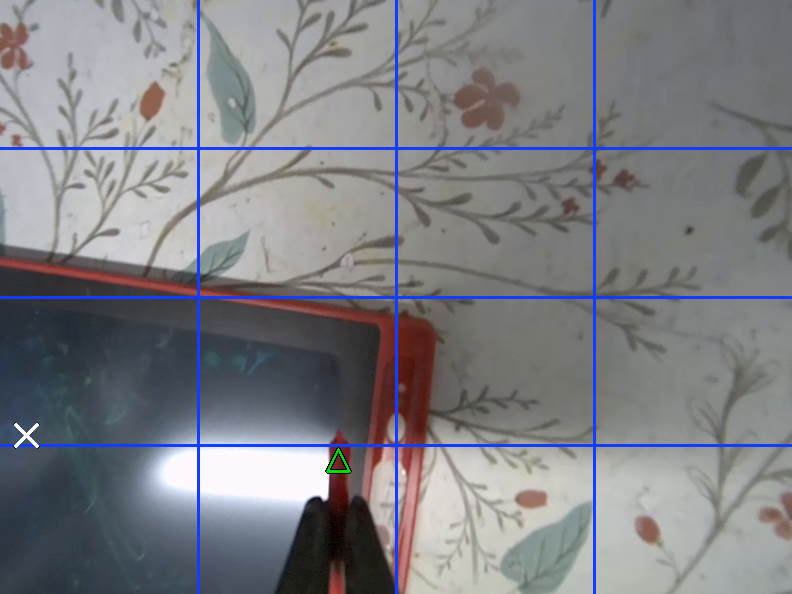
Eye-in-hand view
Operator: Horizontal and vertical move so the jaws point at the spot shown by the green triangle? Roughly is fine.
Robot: left by 0.00 m / up by 0.01 m
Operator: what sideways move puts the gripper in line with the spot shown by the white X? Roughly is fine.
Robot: left by 0.11 m
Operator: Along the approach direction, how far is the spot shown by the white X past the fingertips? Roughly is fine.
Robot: 0.04 m
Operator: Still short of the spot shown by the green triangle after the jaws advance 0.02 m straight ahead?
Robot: no
